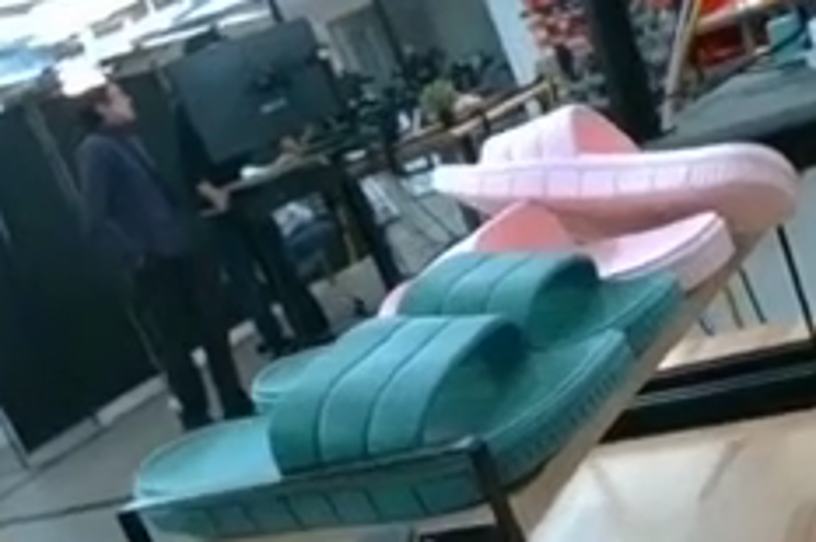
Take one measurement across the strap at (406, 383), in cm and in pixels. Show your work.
Physical size ≈ 10.5 cm
Edges: (274, 408), (518, 363)
Size in the image = √((518 - 274)² + (408 - 363)²) = 248 px
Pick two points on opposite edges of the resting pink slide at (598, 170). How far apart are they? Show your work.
Physical size ≈ 19.5 cm
Edges: (485, 151), (793, 203)
Size in the image = √((793 - 485)² + (203 - 151)²) = 312 px
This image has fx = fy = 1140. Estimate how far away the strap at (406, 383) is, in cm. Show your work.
Depth = focal length · physical size / size in the image = 1140 · 10.5 / 248 = 48.3 cm
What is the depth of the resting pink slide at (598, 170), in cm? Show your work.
Depth = focal length · physical size / size in the image = 1140 · 19.5 / 312 = 71.2 cm
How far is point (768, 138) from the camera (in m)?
1.071
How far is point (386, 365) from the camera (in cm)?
47.8
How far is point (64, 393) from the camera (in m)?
4.900
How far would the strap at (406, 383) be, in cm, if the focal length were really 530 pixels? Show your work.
Depth = focal length · physical size / size in the image = 530 · 10.5 / 248 = 22.4 cm
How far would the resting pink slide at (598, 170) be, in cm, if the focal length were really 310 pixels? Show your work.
Depth = focal length · physical size / size in the image = 310 · 19.5 / 312 = 19.4 cm
